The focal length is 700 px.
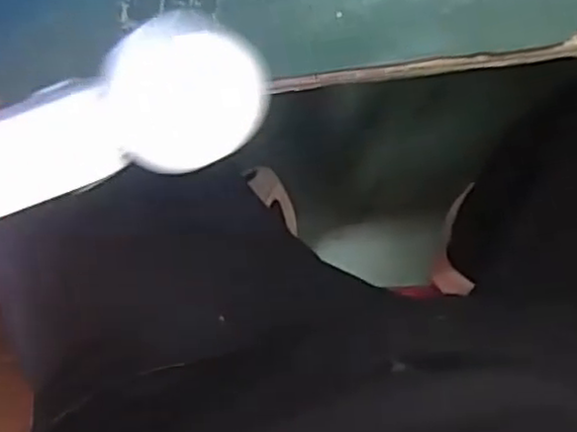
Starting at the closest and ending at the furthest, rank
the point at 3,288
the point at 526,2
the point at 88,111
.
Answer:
the point at 88,111
the point at 526,2
the point at 3,288

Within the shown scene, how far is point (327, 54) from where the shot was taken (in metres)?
0.350

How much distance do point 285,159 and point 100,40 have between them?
2.411 ft

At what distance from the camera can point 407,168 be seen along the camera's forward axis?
3.478 feet

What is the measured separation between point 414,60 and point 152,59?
13.2 centimetres

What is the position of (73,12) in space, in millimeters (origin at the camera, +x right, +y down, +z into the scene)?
(-109, -104, 354)

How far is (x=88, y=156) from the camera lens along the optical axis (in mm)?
299

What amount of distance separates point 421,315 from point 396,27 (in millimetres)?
168

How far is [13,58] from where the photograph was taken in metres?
0.346

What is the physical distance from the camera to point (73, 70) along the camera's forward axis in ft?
1.124

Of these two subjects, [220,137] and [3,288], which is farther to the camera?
[3,288]

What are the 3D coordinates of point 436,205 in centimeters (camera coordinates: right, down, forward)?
(22.3, -1.6, 109.1)

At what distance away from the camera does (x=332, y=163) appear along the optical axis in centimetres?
110.0

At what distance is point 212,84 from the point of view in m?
0.300

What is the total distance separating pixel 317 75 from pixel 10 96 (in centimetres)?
15.1

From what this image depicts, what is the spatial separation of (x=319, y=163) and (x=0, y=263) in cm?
68.0

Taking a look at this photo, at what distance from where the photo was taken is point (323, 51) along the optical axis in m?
0.350

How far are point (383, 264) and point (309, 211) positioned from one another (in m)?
0.140

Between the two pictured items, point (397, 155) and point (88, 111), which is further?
point (397, 155)

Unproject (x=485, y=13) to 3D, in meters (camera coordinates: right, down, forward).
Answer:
(0.093, -0.097, 0.348)

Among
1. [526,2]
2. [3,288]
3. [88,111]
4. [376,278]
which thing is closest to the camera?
[88,111]

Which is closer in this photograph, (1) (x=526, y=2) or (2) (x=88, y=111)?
(2) (x=88, y=111)

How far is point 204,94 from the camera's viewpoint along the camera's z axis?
0.986 ft
